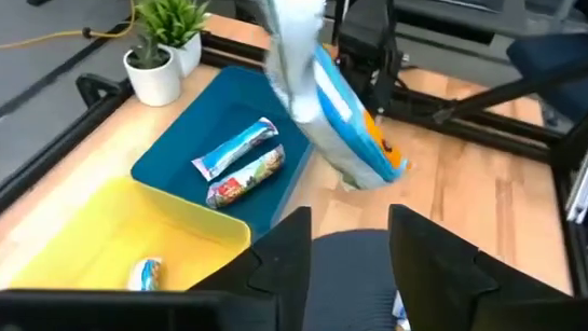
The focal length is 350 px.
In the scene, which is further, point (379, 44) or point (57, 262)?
point (379, 44)

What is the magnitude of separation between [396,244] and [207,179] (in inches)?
16.65

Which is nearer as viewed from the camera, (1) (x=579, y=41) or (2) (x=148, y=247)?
(2) (x=148, y=247)

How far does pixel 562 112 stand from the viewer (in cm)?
126.7

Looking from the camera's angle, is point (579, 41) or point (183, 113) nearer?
point (183, 113)

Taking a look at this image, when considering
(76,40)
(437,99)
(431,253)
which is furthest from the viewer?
(76,40)

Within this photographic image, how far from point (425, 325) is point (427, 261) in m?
0.015

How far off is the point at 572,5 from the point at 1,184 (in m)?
2.161

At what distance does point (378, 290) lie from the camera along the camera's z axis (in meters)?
0.418

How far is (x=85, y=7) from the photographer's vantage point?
248.2cm

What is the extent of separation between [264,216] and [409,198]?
0.698ft

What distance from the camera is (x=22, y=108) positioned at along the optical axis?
1781mm

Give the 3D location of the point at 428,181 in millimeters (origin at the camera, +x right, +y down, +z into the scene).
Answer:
(209, 25, 533)

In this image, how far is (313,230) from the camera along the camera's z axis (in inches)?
18.43

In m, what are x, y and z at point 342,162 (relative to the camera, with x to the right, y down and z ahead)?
(0.020, -0.001, 0.143)

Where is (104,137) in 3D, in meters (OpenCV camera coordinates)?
(-0.295, -0.044, 0.552)

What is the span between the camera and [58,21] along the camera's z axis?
2332 mm

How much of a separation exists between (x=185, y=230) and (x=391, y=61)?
0.402 meters

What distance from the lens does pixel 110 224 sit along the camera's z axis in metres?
0.436

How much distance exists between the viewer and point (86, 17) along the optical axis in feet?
7.829

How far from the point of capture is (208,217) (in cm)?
40.9

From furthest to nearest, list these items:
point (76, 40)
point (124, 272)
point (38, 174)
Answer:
point (76, 40) → point (38, 174) → point (124, 272)

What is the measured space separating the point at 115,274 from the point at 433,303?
42.6 centimetres
